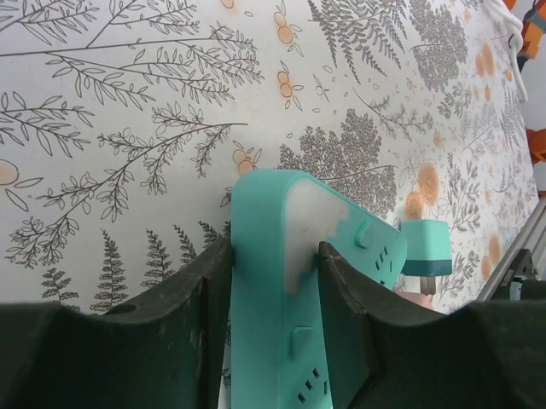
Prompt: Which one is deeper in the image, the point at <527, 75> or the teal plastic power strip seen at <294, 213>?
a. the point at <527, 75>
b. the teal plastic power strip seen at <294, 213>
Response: a

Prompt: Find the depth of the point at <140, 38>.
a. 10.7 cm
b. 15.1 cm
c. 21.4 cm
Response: b

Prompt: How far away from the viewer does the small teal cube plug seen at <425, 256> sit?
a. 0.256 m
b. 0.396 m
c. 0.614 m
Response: a

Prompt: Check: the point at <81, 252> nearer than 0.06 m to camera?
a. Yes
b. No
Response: b

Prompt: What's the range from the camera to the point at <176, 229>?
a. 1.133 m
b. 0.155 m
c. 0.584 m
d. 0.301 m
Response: b

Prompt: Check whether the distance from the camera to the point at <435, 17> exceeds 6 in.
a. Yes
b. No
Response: a

